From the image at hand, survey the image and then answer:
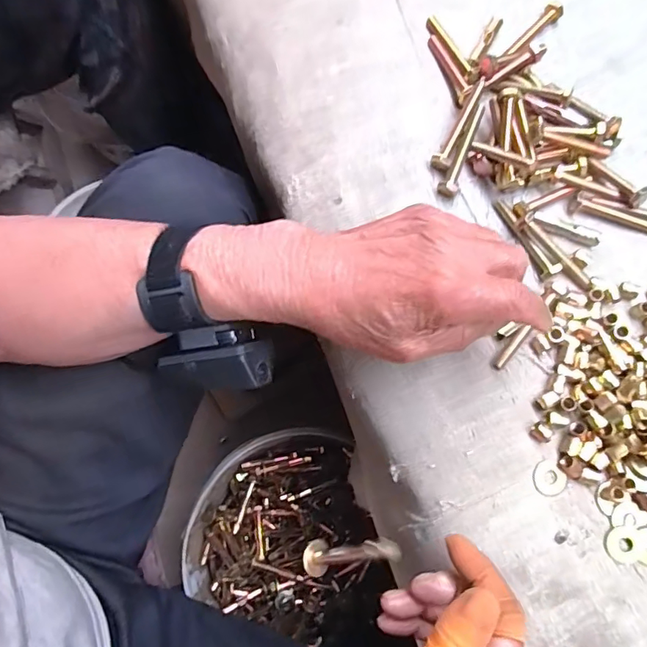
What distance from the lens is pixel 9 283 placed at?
11.31 inches

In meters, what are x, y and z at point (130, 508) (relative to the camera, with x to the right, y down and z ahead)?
(-0.156, 0.152, 0.397)

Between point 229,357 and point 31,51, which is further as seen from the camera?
point 31,51

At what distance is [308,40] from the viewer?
371 mm

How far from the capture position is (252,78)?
0.38m

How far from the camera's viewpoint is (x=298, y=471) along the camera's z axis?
55.8cm

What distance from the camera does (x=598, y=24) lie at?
1.242ft

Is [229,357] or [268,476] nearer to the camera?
[229,357]

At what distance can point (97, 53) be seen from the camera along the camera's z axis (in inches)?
20.43

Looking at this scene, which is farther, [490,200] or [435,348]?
[490,200]

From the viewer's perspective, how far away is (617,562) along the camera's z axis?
260 mm

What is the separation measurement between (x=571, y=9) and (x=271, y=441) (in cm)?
49.7

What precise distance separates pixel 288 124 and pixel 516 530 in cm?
31.2

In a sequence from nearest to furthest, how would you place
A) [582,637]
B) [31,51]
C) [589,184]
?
1. [582,637]
2. [589,184]
3. [31,51]

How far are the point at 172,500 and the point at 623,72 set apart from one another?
29.29 inches

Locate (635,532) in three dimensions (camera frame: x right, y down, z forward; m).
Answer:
(0.185, 0.124, 0.264)

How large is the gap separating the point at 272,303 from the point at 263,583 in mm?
429

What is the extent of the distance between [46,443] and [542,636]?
34.2cm

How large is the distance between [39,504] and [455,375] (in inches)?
12.27

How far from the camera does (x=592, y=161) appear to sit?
33.7 cm

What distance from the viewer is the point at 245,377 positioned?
28.8 cm

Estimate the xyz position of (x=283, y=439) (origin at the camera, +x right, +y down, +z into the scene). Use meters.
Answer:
(-0.047, 0.140, 0.570)

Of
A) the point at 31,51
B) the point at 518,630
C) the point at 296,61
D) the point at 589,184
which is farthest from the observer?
the point at 31,51
